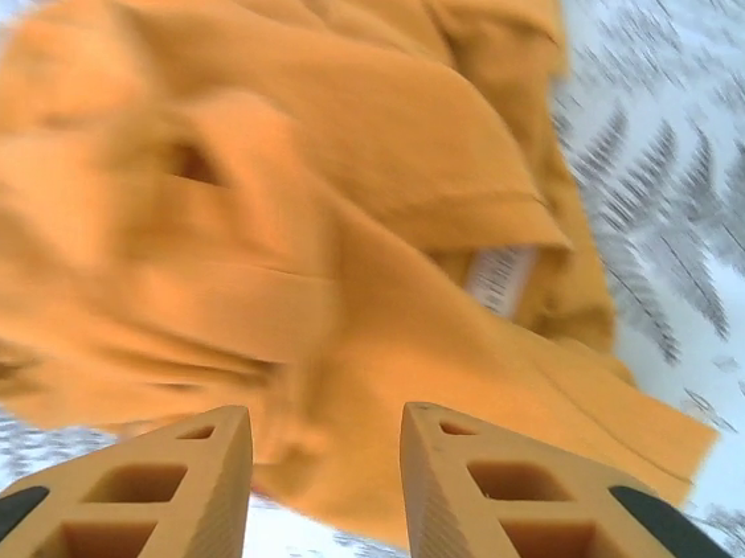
hand-cam up/down offset from the tool axis to the fabric seen at x=213, y=140 (millimeters; use signs: + is up) ... 39
the fabric seen at x=213, y=140 sideways distance from gripper (millimeters; positive means right) ... -26
forward gap from the gripper tips along the gripper's axis to the fabric seen at x=213, y=140 (millimeters) ... 52
